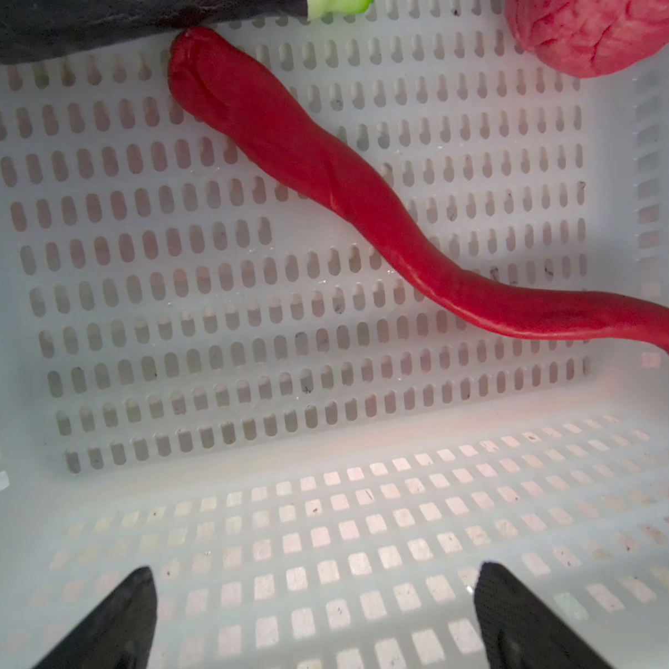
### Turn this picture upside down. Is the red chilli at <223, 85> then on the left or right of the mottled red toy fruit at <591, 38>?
right

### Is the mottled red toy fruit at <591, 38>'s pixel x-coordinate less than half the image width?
no

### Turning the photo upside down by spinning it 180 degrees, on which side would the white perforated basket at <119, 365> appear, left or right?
right

